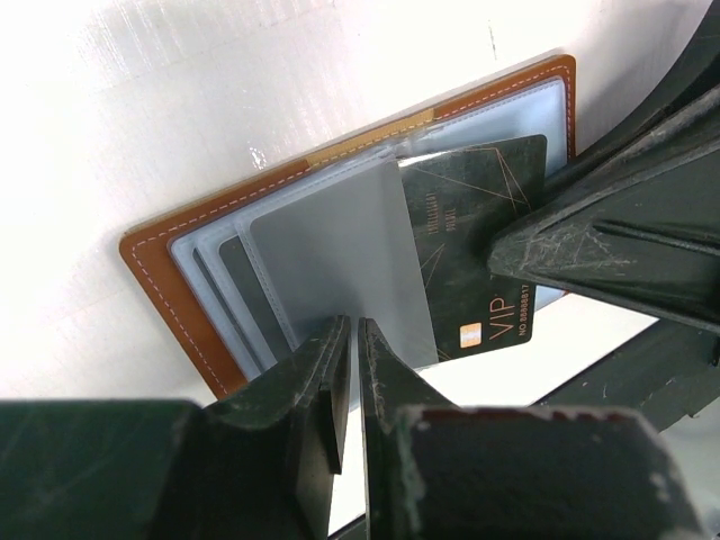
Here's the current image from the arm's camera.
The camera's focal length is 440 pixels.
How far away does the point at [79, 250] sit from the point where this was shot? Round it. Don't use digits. Twelve centimetres
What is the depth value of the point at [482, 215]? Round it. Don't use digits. Fifteen centimetres
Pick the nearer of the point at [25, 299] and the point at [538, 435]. The point at [538, 435]
